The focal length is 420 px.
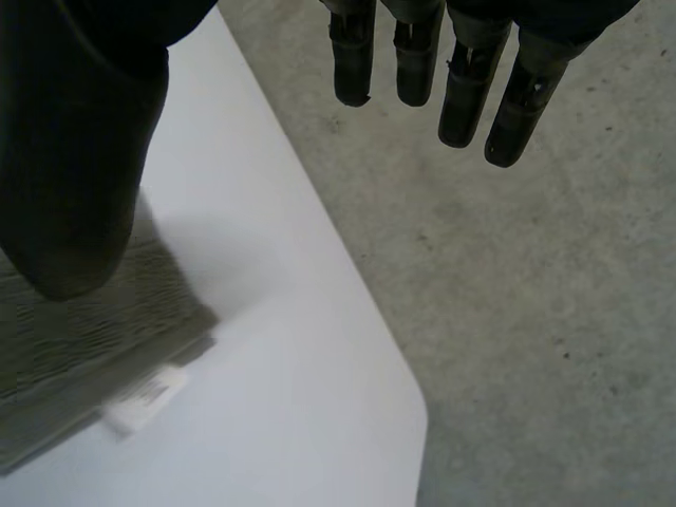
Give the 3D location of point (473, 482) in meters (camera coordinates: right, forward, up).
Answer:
(0.219, 0.648, -0.365)

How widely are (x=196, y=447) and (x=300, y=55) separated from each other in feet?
1.717

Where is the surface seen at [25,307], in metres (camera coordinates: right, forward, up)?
(-0.141, 0.189, -0.026)

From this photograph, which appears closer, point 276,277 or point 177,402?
point 177,402

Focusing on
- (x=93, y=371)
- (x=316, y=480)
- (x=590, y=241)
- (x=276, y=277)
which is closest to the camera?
(x=93, y=371)

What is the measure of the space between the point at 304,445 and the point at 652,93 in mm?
535

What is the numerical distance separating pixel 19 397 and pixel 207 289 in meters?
0.144

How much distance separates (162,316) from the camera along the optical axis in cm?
25.9

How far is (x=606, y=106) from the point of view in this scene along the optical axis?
19.31 inches

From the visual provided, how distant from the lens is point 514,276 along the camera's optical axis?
56.3 cm

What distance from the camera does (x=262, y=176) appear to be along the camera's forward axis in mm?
484

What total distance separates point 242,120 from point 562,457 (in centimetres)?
64.2

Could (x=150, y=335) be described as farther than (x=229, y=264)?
No

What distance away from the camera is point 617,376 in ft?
1.803

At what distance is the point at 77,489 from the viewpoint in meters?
0.179

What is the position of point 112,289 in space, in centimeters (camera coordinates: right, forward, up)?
(-12.6, 23.5, -2.3)

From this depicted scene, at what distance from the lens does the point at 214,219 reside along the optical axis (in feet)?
1.190

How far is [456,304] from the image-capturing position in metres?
0.596

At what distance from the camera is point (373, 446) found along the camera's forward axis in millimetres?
434

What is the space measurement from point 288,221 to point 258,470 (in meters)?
0.285

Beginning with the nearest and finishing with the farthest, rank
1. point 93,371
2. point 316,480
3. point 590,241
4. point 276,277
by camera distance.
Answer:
point 93,371
point 316,480
point 276,277
point 590,241

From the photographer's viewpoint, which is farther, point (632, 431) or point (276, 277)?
point (632, 431)

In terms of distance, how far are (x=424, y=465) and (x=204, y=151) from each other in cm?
58.4
